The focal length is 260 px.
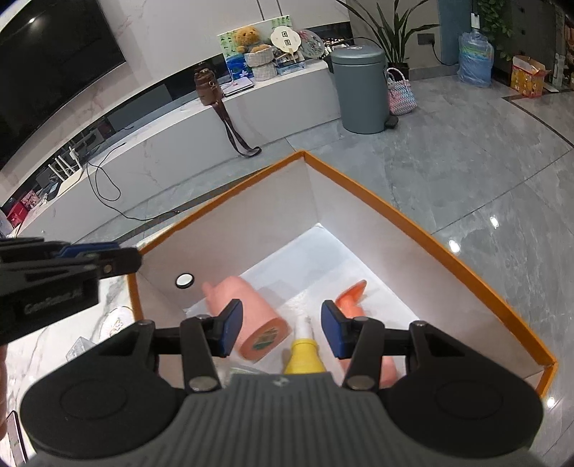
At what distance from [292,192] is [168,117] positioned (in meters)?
1.205

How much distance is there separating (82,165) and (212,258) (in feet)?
4.683

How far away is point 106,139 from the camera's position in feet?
3.957

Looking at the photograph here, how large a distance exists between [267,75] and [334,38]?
1.652ft

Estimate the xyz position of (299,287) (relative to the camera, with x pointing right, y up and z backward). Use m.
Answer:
(0.019, -0.050, -0.295)

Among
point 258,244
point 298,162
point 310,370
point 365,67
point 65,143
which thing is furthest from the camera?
point 65,143

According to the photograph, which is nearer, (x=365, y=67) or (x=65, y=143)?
(x=365, y=67)

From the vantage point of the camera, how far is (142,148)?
3.572 feet

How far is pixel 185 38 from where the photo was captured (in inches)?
38.57

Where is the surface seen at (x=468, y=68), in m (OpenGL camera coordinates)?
(1.325, 1.230, -1.267)

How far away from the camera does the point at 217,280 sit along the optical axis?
30.8cm

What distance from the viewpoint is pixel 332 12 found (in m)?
1.050

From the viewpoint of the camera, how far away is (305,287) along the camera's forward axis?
0.962 feet

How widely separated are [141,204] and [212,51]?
88.1 cm

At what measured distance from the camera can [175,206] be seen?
46.19 inches

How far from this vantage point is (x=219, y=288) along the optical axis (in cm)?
25.7

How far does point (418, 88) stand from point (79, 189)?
2086 mm

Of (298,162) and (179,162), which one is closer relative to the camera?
(298,162)

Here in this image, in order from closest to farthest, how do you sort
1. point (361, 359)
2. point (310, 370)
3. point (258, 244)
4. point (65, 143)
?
point (361, 359)
point (310, 370)
point (258, 244)
point (65, 143)

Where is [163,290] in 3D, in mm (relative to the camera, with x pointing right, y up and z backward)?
(-130, -53, -272)

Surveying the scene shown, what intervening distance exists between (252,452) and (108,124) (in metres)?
1.640

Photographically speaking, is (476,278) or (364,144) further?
(364,144)

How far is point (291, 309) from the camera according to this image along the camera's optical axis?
28.1cm
